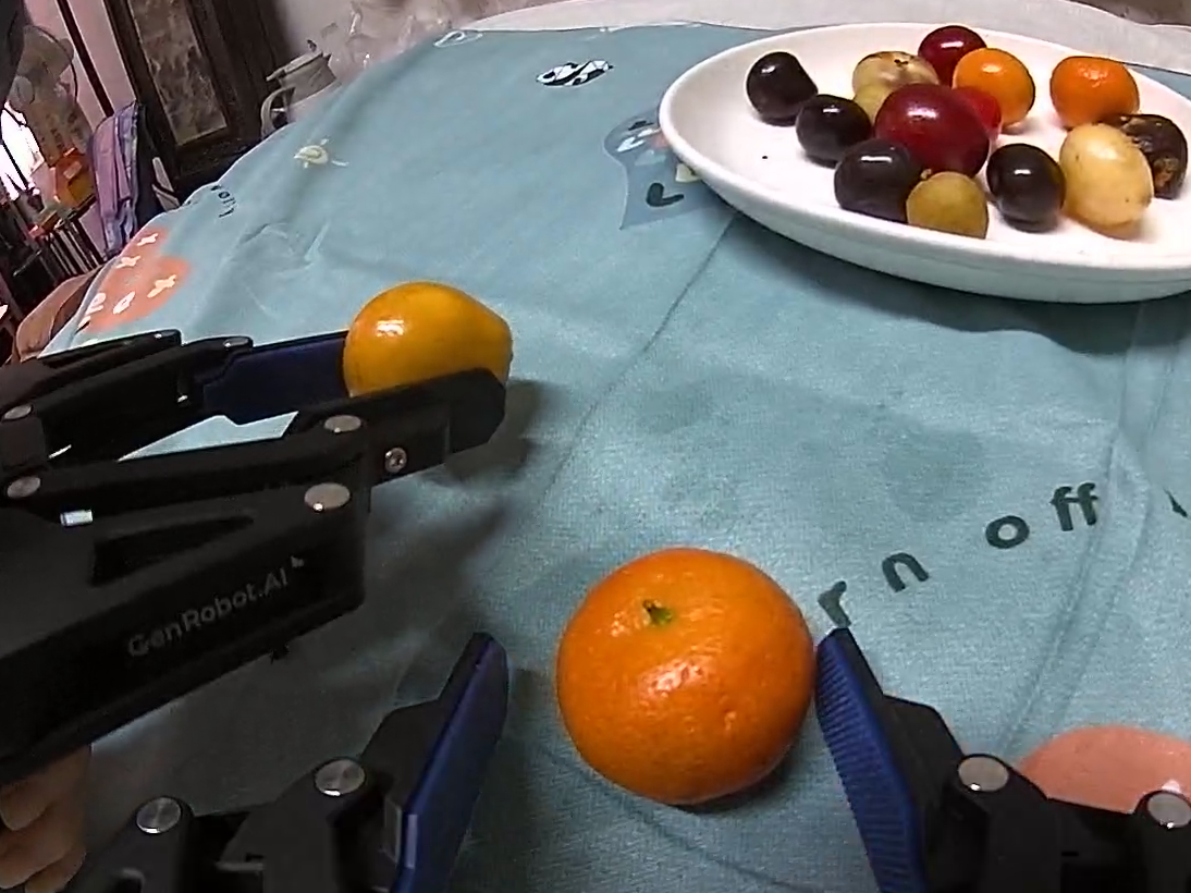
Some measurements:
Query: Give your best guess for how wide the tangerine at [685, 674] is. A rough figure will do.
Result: about 4 centimeters
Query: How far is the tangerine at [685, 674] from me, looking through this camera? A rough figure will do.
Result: about 10 centimeters
